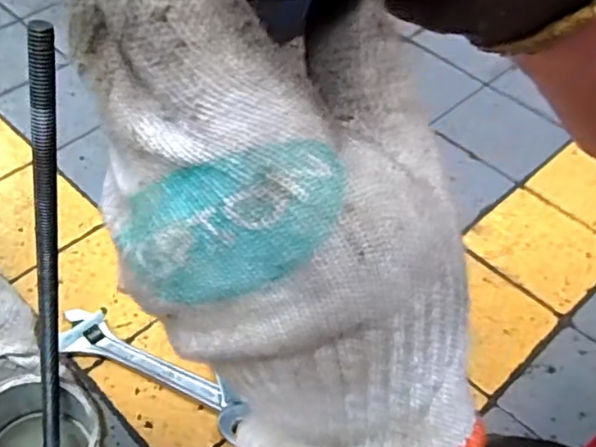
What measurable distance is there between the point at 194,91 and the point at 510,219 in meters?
0.775

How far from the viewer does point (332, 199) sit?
0.447 ft

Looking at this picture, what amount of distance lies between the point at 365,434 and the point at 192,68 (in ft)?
0.338

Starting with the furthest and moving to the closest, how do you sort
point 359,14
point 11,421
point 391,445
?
point 11,421
point 359,14
point 391,445

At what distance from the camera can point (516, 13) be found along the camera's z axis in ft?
0.769

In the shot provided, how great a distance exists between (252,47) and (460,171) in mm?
773

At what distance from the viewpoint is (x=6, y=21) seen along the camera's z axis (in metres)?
0.979

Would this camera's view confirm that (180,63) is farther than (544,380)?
No

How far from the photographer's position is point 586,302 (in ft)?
2.521

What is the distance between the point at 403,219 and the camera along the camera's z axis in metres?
0.149

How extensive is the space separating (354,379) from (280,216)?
5.0 cm

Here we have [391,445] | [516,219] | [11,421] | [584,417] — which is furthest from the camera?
[516,219]

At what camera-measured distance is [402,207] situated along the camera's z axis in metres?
0.150

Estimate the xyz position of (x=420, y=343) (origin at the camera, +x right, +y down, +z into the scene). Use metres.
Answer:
(0.030, 0.031, 0.158)

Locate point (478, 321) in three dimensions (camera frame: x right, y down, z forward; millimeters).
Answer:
(203, 117, 734)

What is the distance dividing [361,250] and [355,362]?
31 millimetres

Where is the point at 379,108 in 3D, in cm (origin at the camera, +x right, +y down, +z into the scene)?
(2.0, -2.9, 17.1)

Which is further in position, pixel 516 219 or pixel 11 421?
pixel 516 219

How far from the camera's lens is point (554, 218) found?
850 mm

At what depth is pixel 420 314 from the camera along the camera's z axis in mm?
156

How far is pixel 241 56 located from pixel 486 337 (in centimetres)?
65.6

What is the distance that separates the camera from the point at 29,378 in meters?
0.309

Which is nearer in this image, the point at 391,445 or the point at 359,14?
the point at 391,445
